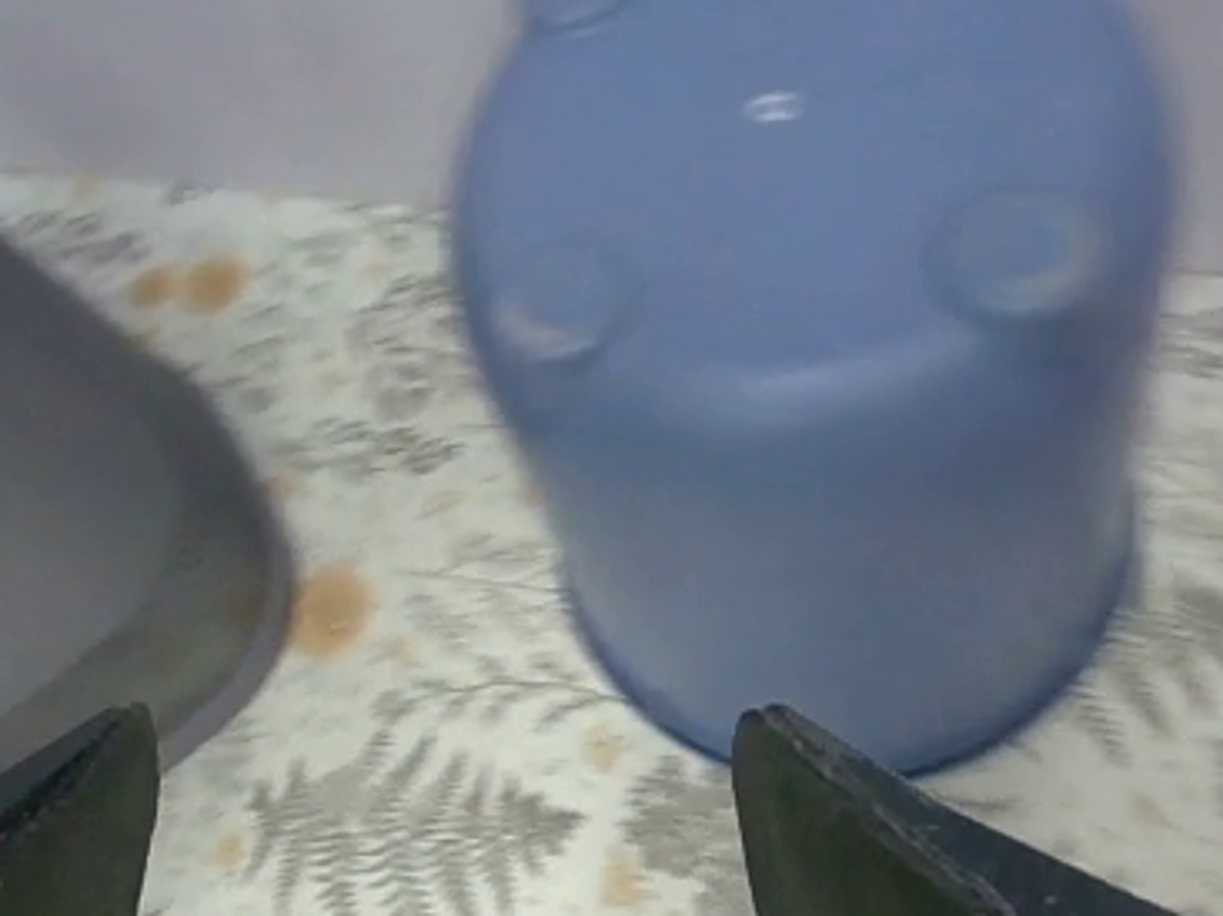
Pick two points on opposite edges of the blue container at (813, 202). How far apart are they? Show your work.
Actual size ≈ 16.6 cm
Edges: (488, 382), (1160, 284)
Apparent size = √((1160 − 488)² + (382 − 284)²) = 679 px
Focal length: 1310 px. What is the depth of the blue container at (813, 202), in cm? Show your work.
Depth = focal length × actual size / apparent size = 1310 × 16.6 / 679 = 32.0 cm
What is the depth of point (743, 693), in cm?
46.5
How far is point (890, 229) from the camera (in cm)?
31.7
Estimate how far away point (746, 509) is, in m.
0.343
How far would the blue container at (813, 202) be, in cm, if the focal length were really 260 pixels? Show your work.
Depth = focal length × actual size / apparent size = 260 × 16.6 / 679 = 6.4 cm
